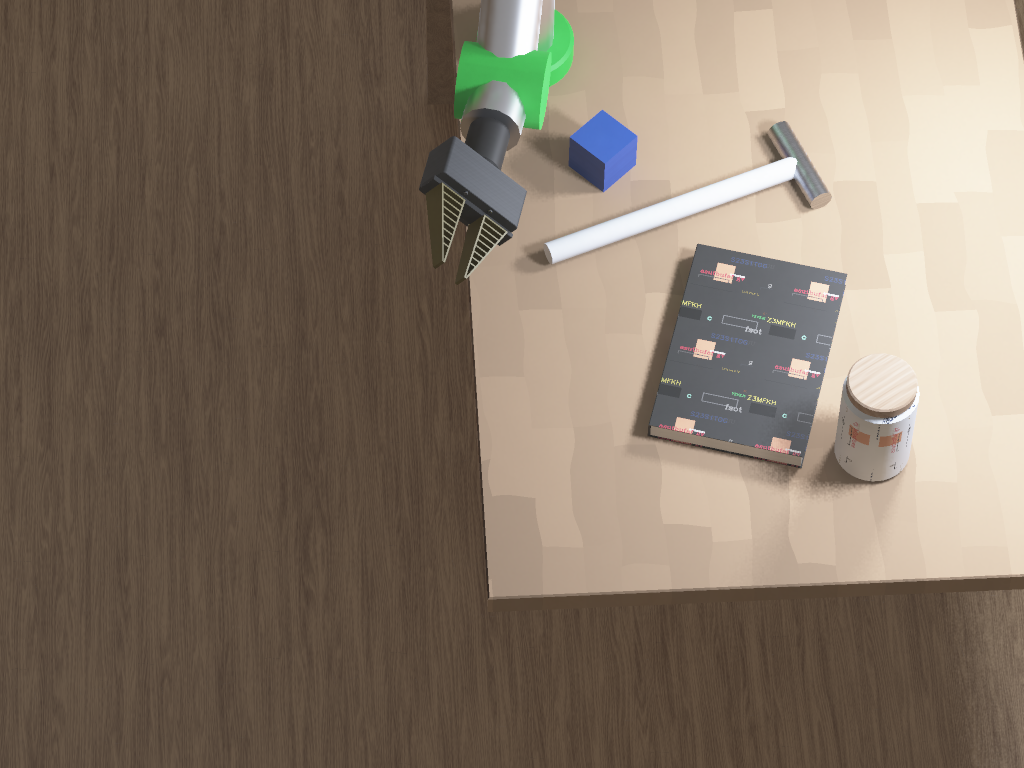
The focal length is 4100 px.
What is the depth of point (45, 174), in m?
5.596
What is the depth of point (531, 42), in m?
4.361
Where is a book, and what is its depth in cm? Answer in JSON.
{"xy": [748, 355], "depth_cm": 446.3}
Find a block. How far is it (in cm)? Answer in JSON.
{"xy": [602, 150], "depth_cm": 457.8}
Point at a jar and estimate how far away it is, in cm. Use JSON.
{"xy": [877, 417], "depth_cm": 430.1}
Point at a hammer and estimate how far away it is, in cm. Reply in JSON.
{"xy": [704, 198], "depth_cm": 458.0}
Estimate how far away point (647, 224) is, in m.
4.565
